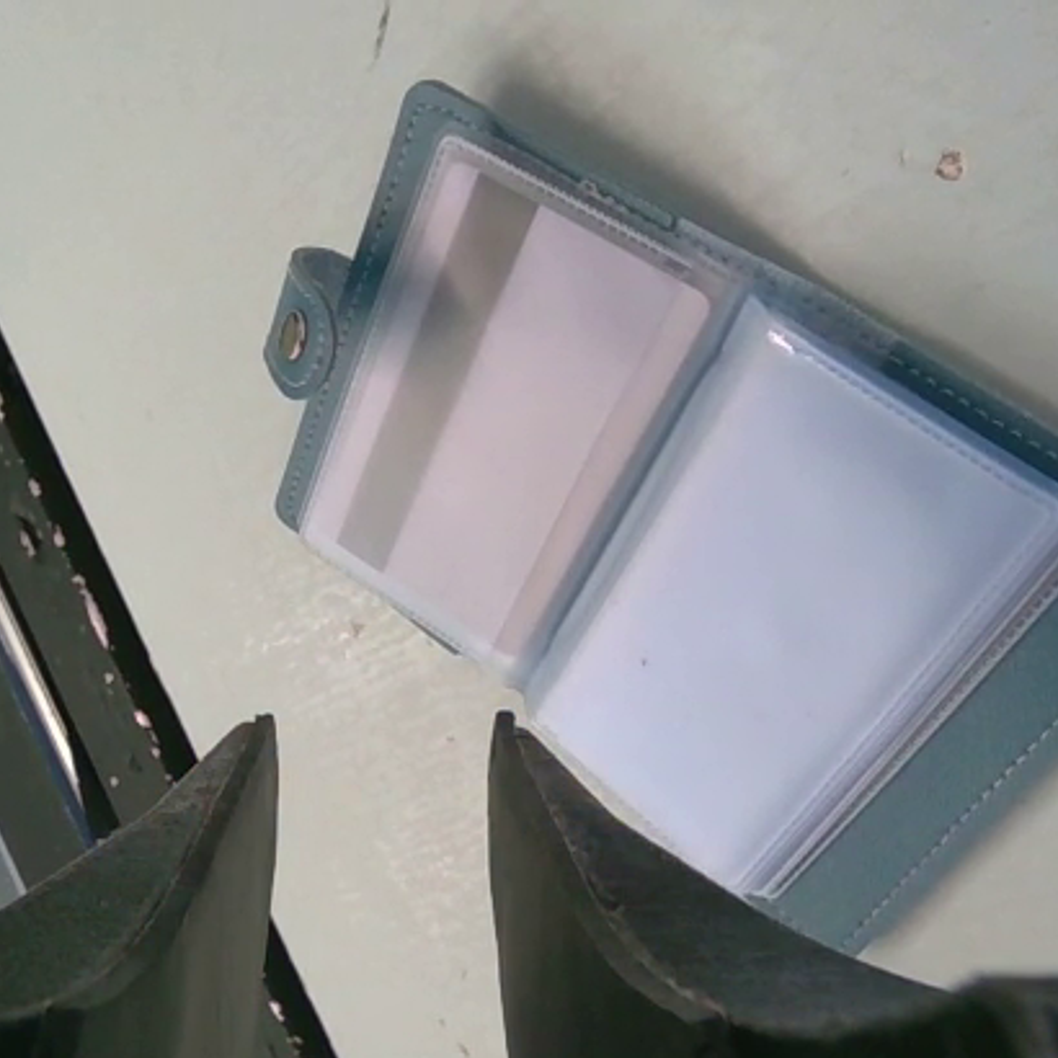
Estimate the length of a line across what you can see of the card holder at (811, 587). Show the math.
Real size ≈ 15.6 cm
Edge pixels: (284, 287), (1052, 757)
Apparent size = √((1052 - 284)² + (757 - 287)²) = 900 px
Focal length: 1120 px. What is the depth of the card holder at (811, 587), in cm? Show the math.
Depth = focal length · real size / apparent size = 1120 · 15.6 / 900 = 19.4 cm
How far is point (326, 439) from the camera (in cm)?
24.1
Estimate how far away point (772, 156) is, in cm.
18.5
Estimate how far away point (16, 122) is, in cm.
31.1
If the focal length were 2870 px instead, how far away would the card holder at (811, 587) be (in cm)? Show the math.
Depth = focal length · real size / apparent size = 2870 · 15.6 / 900 = 49.7 cm
